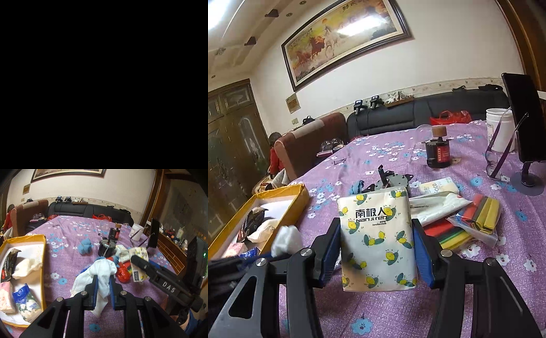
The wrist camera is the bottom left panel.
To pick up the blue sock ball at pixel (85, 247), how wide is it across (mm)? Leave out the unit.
54
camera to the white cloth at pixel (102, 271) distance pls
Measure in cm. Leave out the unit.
11.1
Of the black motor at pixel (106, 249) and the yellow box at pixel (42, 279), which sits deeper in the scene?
black motor
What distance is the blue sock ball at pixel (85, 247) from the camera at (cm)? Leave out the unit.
26.9
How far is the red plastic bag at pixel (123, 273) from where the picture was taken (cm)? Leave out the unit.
21.6
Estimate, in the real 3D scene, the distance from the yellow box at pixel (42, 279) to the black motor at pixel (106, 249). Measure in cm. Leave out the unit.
21.1
